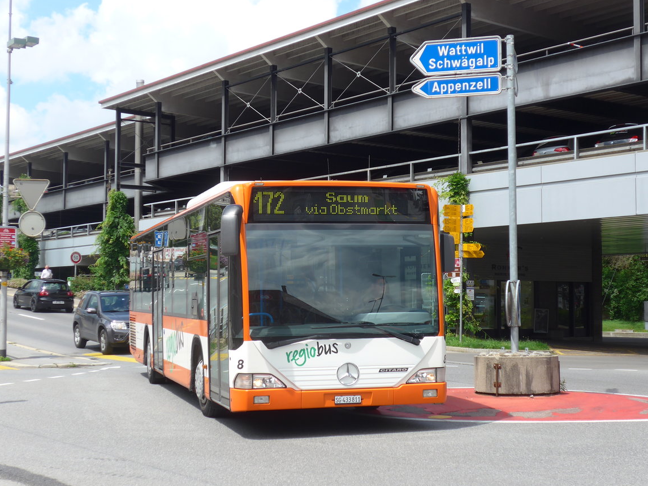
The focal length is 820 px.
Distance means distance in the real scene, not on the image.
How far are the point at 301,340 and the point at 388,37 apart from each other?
2291 cm

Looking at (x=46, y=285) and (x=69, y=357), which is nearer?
(x=69, y=357)

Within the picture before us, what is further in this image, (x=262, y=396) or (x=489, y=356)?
(x=489, y=356)

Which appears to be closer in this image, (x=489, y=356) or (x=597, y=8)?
(x=489, y=356)

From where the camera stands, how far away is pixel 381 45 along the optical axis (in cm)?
3331

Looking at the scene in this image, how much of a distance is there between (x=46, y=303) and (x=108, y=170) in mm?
13722

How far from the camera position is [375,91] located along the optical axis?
29365 mm

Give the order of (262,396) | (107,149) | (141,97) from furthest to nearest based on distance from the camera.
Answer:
(107,149) > (141,97) > (262,396)

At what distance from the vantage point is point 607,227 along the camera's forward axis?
86.9 feet

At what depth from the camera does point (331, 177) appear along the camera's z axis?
39540 mm

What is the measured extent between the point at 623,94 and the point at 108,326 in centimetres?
1745

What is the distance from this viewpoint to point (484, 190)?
87.8 ft

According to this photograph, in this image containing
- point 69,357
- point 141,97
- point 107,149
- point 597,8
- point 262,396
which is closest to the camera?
point 262,396

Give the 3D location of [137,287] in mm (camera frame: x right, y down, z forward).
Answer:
(-3824, 914, 16678)

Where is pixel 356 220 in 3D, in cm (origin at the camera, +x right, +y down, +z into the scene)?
(38, -27, 967)

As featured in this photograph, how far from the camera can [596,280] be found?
1421 inches

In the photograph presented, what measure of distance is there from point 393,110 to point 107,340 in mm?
13891

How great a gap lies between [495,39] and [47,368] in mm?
12385

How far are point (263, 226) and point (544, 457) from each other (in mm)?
3908

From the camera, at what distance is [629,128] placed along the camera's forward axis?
22.4 metres

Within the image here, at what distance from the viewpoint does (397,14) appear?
98.6ft

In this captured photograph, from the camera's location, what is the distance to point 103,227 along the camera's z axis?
46486 mm

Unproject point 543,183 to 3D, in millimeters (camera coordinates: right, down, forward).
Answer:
(6576, -1777, 24482)
